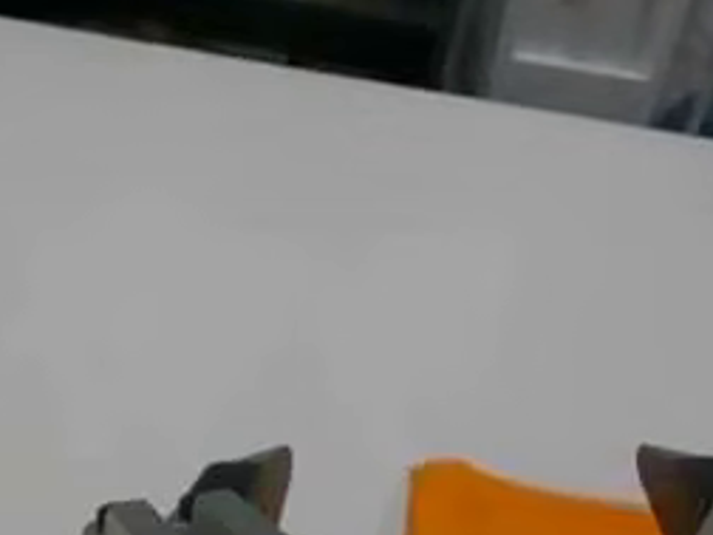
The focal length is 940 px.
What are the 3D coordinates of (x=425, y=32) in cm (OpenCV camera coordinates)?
(11.8, -39.3, 155.5)

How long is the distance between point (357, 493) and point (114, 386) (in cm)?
8.5

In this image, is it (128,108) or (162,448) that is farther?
(128,108)

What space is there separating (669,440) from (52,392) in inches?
7.99

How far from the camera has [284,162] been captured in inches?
16.85

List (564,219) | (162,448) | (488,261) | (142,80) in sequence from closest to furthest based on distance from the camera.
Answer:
(162,448) → (488,261) → (564,219) → (142,80)

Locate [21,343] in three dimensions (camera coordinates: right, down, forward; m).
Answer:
(-0.107, 0.025, 0.310)

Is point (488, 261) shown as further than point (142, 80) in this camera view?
No

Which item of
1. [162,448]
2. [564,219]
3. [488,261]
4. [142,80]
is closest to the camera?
[162,448]

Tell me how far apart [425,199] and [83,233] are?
14.9 cm

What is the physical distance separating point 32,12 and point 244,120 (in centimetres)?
150.4

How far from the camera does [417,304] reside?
358 millimetres

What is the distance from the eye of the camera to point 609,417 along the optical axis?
1.052 ft

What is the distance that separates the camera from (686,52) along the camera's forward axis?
5.848 ft

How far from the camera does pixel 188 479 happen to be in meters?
0.274

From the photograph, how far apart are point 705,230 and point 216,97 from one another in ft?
0.815

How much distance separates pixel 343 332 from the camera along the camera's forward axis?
13.28 inches

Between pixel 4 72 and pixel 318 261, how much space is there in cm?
19.7

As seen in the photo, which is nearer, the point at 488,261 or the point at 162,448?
the point at 162,448

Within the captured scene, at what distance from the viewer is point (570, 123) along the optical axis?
1.681 feet

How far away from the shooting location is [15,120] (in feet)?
1.381

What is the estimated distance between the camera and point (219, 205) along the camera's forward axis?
39.2 centimetres

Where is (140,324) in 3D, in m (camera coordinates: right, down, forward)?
(-0.073, 0.019, 0.326)
